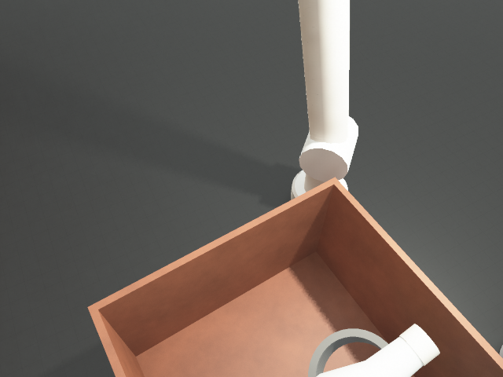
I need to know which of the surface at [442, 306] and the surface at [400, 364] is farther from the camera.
The surface at [442, 306].

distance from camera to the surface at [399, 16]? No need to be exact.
Approx. 99 cm.

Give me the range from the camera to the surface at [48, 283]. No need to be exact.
Approx. 60 cm.

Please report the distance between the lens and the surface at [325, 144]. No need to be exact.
Approx. 54 cm.

